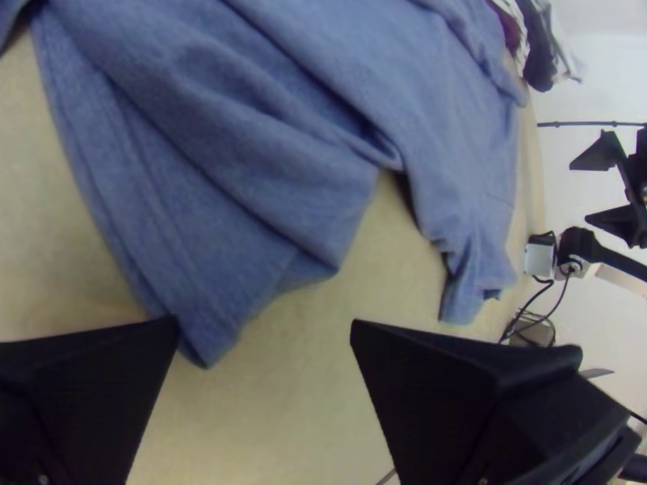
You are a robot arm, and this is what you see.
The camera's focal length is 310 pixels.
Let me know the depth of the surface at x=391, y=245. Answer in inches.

7.7

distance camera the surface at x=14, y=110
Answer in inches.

2.4

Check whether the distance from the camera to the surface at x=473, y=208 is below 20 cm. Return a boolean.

False

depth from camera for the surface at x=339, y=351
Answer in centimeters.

17.4

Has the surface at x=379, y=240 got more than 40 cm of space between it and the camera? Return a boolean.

False

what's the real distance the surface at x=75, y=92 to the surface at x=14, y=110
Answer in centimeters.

2.6

